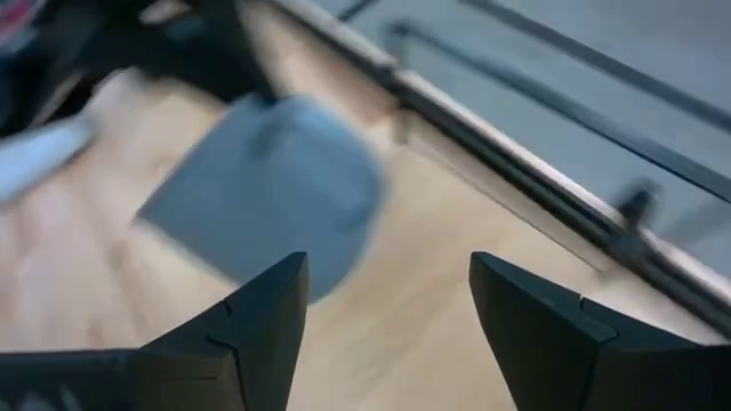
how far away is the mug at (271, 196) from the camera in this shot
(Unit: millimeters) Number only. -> 153
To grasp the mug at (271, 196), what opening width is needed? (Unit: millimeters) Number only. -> 83
